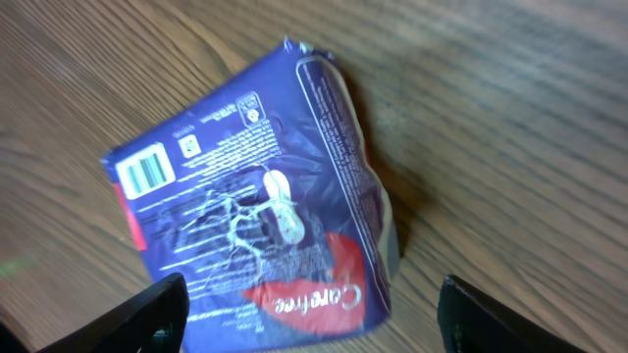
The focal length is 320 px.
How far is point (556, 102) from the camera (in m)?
0.14
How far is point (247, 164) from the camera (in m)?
0.13
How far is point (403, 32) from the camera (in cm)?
15.3
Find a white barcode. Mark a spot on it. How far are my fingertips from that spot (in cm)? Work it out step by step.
Where the fingertips would meet: pixel (310, 291), depth ≈ 9.5 cm
White barcode: pixel (144, 171), depth ≈ 14.7 cm
Forward = object depth − fingertip depth = 14.7 − 9.5 = 5.2 cm
Right of the fingertips ≈ -7.7 cm
Down from the fingertips ≈ -3.7 cm
Distance = √(forward² + right² + down²) = √(5.2² + (-7.7)² + (-3.7)²) = 10.0 cm
